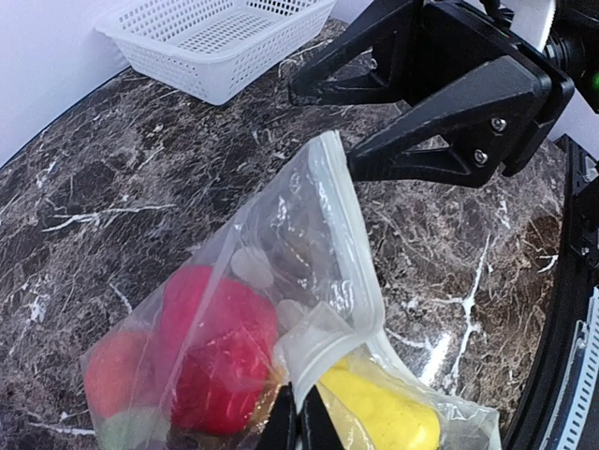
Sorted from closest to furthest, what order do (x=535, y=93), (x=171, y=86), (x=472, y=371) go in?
(x=535, y=93) < (x=472, y=371) < (x=171, y=86)

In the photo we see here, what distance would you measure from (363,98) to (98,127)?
379mm

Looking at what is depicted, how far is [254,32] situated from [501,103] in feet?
1.73

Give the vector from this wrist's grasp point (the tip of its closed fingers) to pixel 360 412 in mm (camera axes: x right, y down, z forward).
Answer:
(29, 31, 35)

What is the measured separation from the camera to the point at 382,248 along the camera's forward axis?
319mm

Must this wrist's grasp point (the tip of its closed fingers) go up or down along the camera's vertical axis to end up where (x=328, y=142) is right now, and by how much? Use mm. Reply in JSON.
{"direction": "up", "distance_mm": 82}

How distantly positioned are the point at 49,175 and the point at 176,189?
0.19 metres

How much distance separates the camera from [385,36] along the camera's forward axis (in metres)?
0.13

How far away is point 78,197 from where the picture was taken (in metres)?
0.32

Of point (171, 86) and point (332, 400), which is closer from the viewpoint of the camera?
point (332, 400)

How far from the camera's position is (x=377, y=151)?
0.10 m

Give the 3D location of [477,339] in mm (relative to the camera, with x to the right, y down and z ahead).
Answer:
(189, 115, 275)

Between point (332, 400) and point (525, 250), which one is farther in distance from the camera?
point (525, 250)

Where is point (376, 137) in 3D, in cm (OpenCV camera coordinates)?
(2.9, -3.1, 10.5)

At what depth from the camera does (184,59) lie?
0.958ft

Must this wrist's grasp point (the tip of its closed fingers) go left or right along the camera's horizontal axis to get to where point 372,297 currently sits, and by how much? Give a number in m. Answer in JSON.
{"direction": "right", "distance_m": 0.022}

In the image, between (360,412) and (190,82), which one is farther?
(190,82)

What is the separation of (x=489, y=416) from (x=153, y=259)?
0.36 metres

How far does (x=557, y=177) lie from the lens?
40.5 centimetres

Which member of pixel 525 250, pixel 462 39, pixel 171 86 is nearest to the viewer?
pixel 462 39

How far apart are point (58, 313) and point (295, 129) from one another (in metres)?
0.34

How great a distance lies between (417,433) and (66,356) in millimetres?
297

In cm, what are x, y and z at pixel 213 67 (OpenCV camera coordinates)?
(-8.4, -17.2, 31.1)

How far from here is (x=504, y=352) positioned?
10.57 inches

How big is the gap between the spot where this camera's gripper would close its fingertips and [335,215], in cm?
5.9

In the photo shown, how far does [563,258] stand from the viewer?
12.96 inches

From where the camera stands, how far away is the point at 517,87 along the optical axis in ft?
0.29
